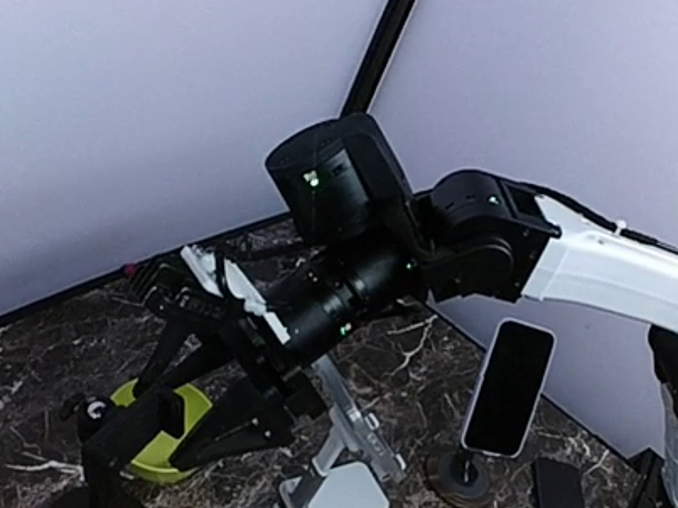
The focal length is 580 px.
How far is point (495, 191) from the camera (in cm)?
36.3
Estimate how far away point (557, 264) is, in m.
0.359
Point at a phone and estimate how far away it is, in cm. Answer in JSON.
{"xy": [520, 355], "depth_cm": 61.9}
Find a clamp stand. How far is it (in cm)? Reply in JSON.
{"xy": [459, 480], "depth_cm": 66.9}
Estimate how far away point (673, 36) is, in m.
0.651
